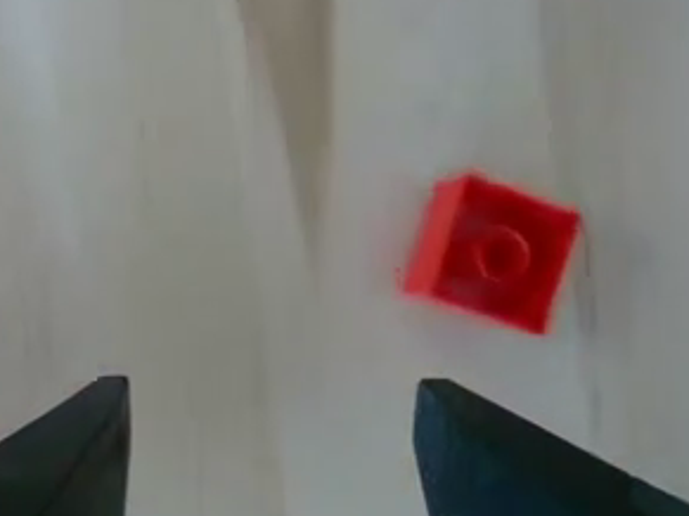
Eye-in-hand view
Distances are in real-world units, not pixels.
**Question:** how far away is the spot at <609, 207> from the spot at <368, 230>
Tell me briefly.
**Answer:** About 7.0 cm.

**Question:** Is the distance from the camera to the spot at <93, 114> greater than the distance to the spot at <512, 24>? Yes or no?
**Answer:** no

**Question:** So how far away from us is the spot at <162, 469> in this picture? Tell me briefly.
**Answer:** 19.2 cm.

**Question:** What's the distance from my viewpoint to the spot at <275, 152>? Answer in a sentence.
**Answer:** The depth is 20.2 cm.

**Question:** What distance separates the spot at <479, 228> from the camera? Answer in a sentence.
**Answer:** The camera is 19.4 cm from the spot at <479, 228>.

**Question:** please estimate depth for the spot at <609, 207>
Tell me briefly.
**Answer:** Maybe 22.8 cm.

